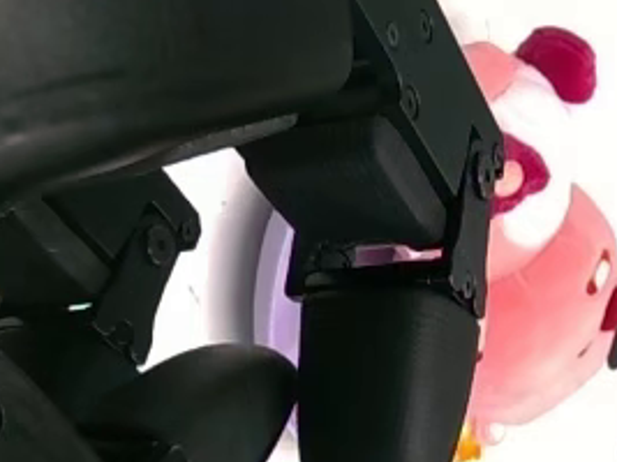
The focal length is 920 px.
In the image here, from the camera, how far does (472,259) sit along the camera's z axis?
0.449 ft

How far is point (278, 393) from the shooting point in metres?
0.128

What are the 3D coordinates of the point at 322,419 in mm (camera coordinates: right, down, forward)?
(2, 27, 131)

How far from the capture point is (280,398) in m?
0.129

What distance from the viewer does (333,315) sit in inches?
5.20

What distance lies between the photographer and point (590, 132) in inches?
21.91

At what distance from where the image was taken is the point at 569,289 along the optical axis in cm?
36.3

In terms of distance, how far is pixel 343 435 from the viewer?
0.424 feet

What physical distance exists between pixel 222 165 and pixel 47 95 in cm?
27.8

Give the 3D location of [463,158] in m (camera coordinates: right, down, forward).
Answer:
(0.023, -0.010, 0.134)

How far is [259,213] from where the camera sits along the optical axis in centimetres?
36.2

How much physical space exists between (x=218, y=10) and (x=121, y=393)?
0.054 meters

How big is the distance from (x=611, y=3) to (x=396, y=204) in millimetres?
455

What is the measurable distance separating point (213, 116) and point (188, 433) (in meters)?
0.045

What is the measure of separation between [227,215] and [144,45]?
27.6 cm

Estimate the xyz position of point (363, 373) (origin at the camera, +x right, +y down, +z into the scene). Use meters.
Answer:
(0.008, 0.020, 0.129)

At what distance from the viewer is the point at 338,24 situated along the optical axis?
9.6 cm
